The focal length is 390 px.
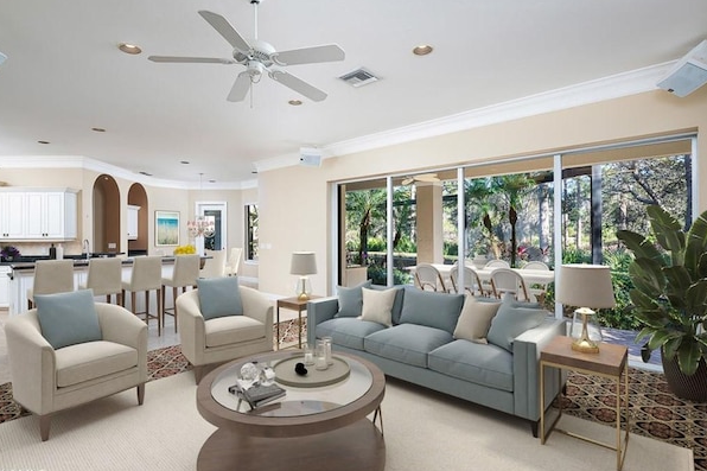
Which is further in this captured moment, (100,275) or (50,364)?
(100,275)

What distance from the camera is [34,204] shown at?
757 cm

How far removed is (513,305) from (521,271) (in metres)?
1.69

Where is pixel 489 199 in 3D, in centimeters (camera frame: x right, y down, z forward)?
(184, -48, 527)

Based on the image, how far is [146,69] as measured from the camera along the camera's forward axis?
11.9 feet

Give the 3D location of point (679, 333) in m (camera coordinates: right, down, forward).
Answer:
(2.69, 0.81, 3.25)

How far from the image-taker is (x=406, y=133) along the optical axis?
5.76 metres

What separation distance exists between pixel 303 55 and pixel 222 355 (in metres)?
2.95

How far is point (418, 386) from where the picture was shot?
3.75 metres

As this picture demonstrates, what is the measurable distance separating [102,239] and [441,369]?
9.62m

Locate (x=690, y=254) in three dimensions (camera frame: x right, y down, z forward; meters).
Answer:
(2.77, 0.16, 3.23)

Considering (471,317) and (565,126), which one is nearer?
(471,317)

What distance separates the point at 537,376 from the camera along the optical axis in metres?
2.83

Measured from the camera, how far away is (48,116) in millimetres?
5039

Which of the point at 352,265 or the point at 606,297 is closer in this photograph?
the point at 606,297

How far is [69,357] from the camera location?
2.91m

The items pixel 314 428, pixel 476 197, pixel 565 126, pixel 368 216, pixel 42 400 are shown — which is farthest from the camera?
pixel 368 216

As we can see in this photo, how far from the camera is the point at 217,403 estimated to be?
2277 mm

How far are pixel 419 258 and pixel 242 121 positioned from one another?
3.28m

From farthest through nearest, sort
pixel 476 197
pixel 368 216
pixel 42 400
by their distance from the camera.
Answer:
pixel 368 216 > pixel 476 197 > pixel 42 400

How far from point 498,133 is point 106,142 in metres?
6.27

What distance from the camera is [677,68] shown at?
10.7 feet

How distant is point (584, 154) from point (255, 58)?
12.8 feet
